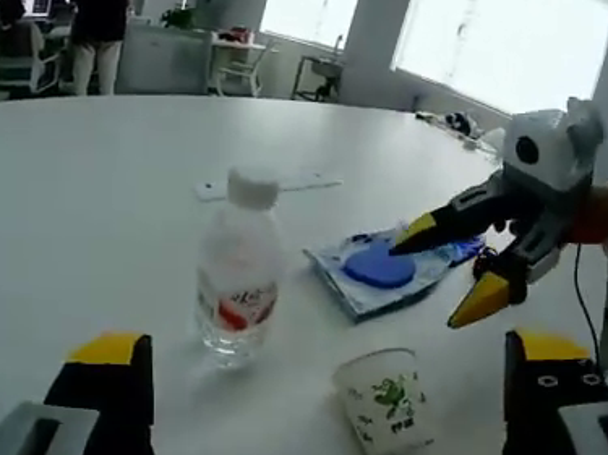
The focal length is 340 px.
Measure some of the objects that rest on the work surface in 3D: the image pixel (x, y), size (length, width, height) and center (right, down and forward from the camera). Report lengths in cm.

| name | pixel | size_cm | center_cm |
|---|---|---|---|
| clear plastic bottle | [240, 271] | [5.6, 2.3, 17.6] | [-4.8, 4.9, 23.6] |

